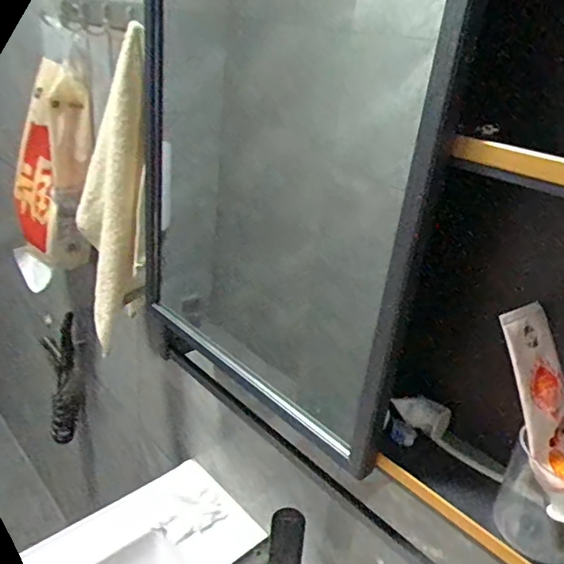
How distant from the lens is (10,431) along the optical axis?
1.821 meters

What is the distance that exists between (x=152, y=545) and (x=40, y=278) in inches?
21.61

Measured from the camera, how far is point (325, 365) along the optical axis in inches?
91.70

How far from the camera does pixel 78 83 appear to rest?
2.935 ft

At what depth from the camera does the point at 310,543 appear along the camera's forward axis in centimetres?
75.0

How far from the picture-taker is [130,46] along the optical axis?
2.160ft

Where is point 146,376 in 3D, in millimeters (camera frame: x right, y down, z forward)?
(-364, 253, 1425)

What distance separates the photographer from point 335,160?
1797 millimetres

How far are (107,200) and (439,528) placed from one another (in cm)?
62.3

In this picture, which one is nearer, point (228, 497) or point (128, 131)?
point (128, 131)

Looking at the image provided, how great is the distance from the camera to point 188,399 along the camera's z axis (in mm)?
1469

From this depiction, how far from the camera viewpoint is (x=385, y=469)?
1.613 feet

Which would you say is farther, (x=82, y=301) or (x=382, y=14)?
(x=382, y=14)

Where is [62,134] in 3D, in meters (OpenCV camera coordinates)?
(-0.379, -0.254, 0.914)

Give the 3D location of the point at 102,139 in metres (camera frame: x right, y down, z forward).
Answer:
(-0.255, -0.202, 0.750)

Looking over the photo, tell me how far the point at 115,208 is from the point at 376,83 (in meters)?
1.100

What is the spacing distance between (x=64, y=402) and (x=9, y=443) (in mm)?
634

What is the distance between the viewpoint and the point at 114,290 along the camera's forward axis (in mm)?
806

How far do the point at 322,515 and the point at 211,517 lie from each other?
0.238m

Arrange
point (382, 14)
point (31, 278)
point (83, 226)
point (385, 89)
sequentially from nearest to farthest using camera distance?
point (83, 226) < point (31, 278) < point (382, 14) < point (385, 89)

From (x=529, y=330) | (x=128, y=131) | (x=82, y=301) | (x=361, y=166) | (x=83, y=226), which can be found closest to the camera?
(x=529, y=330)

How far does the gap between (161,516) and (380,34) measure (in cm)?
135.8

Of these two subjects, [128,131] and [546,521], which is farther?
[128,131]
